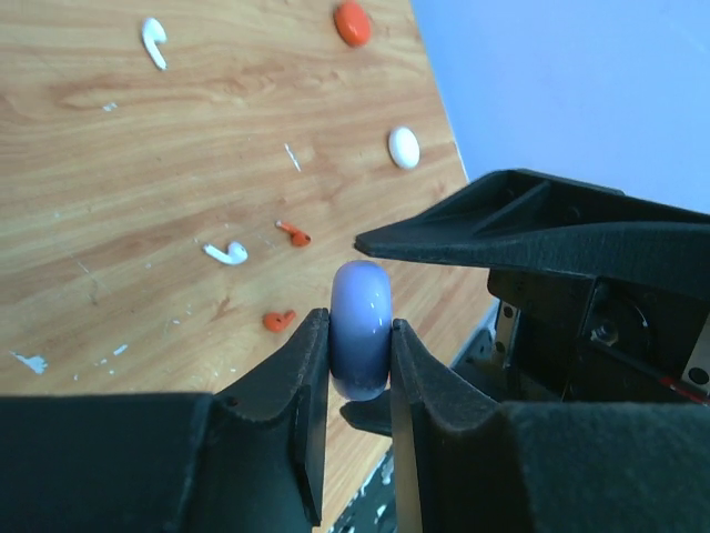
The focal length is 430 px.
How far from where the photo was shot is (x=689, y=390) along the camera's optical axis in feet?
0.48

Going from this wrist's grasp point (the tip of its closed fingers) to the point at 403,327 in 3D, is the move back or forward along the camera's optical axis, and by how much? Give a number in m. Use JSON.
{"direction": "back", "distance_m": 0.021}

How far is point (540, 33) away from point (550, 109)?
113mm

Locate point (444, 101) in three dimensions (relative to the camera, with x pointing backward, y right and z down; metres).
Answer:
(-0.772, 0.147, -0.301)

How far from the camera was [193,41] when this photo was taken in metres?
0.33

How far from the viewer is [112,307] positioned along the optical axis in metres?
0.25

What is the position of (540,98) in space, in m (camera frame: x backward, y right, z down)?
(-0.690, 0.287, -0.276)

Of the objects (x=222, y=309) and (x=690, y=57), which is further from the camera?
(x=690, y=57)

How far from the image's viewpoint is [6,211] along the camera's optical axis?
0.725 ft

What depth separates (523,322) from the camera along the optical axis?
208mm

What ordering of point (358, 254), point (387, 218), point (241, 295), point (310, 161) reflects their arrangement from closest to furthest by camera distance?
point (241, 295) < point (310, 161) < point (358, 254) < point (387, 218)

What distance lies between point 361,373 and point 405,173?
45.0cm

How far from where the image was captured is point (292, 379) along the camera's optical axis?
3.49 inches

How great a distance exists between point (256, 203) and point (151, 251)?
0.326 ft

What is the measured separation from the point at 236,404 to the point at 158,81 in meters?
0.30

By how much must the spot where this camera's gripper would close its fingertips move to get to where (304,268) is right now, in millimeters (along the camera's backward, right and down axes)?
(-233, -50, -21)

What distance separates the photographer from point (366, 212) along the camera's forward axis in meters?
0.47

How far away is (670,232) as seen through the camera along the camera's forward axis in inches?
4.87

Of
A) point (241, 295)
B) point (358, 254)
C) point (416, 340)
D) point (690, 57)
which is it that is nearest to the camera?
point (416, 340)

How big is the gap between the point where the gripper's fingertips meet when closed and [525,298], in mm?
85

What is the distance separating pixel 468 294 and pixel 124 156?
0.49m

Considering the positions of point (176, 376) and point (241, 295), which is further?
point (241, 295)

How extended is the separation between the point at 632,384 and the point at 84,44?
1.132ft

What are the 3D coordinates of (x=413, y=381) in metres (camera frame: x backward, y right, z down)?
(-0.088, 0.010, 0.023)

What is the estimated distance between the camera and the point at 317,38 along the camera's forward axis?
45.6cm

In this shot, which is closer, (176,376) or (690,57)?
(176,376)

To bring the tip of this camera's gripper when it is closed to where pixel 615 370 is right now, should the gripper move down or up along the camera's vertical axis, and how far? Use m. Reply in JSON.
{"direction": "down", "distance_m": 0.020}
